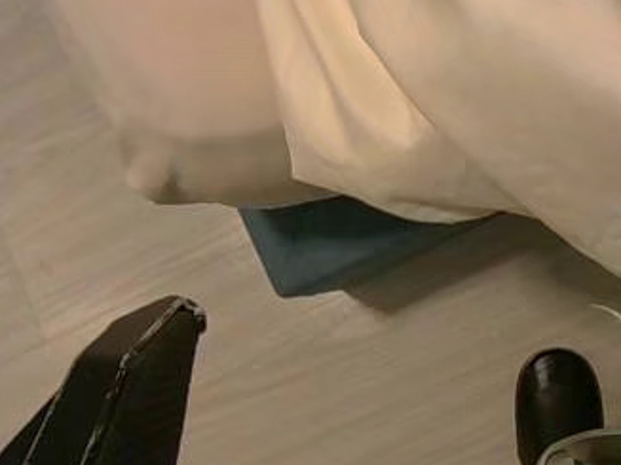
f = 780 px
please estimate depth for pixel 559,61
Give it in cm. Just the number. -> 17.1
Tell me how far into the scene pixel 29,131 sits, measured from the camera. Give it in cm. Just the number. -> 85.8
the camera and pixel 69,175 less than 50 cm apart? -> no
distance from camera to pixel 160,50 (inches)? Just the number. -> 13.8
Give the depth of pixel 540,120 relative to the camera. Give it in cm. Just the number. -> 18.3
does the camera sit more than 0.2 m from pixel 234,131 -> yes
